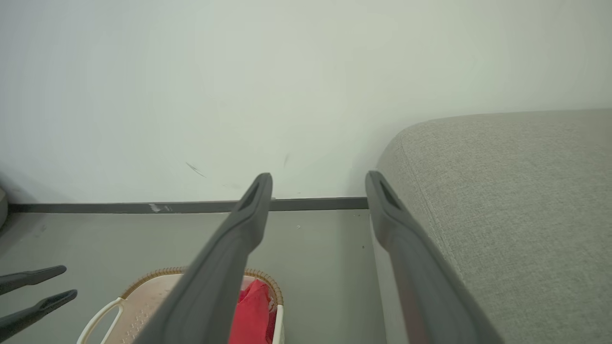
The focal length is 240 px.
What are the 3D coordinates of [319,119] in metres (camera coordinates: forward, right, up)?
(0.504, 0.027, 0.107)

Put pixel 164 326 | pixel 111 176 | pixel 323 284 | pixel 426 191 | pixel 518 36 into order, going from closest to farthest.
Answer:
1. pixel 164 326
2. pixel 426 191
3. pixel 518 36
4. pixel 323 284
5. pixel 111 176

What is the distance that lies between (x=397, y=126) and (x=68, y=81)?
723mm

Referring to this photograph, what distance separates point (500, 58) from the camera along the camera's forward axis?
0.393 meters

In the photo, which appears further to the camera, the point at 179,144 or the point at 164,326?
the point at 179,144

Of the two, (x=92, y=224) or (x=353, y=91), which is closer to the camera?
(x=353, y=91)

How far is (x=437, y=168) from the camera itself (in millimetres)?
272

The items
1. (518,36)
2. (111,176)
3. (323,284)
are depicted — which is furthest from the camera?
(111,176)

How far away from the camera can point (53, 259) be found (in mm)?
646

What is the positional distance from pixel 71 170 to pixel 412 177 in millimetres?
916

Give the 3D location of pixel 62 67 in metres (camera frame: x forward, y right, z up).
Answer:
(0.479, -0.521, 0.218)

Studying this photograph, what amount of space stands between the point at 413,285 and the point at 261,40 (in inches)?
17.76

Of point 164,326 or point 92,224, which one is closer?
point 164,326

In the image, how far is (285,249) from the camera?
60.1 cm

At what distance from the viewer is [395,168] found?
0.332 m

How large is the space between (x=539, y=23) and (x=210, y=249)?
0.547 meters

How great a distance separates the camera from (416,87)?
1.448ft

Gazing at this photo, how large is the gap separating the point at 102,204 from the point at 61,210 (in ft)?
0.626

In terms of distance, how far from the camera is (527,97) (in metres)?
0.429

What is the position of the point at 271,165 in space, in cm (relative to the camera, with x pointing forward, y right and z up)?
(59.9, -9.0, 1.1)

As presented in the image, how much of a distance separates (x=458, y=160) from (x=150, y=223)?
2.671 feet

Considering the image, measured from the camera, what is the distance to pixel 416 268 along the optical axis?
64 mm

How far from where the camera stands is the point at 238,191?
0.673 meters
